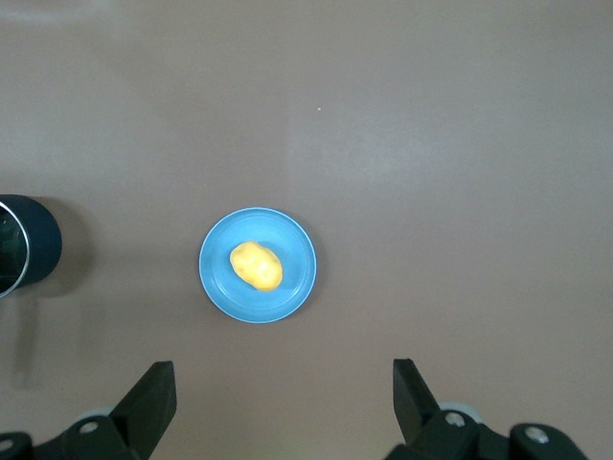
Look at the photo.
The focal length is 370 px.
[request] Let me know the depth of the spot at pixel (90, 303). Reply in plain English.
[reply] Close to 651 millimetres.
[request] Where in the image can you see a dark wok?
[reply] The camera can't see the dark wok from here.
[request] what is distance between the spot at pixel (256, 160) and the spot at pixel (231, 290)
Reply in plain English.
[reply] About 226 millimetres, straight-line.
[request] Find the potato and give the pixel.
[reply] (255, 265)
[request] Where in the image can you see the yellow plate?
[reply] I can't spot any yellow plate.
